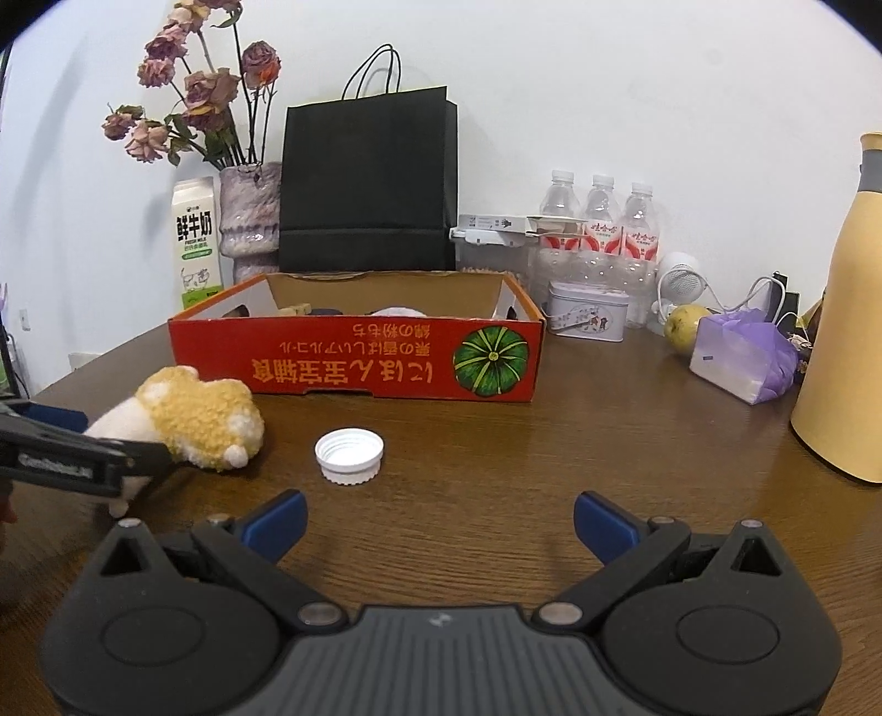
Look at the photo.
**Is the white bottle cap at pixel (x=350, y=453) farther from the camera or closer to it than the purple tissue pack?**
Closer.

**Pick the white bottle cap at pixel (x=350, y=453) as your reference: is the purple tissue pack to the left or to the right in the frame?**
Right.

**Given the location of the white bottle cap at pixel (x=350, y=453), what camera-frame translation (left/right, up/down, forward/back) would bring the box at pixel (x=476, y=346) to it?**
Left 7.9 centimetres / down 7.1 centimetres / back 7.5 centimetres.

**Is the white bottle cap at pixel (x=350, y=453) too wide for gripper fingers that max out at 6 centimetres? Write 1 for yes and 0 for no.**
0

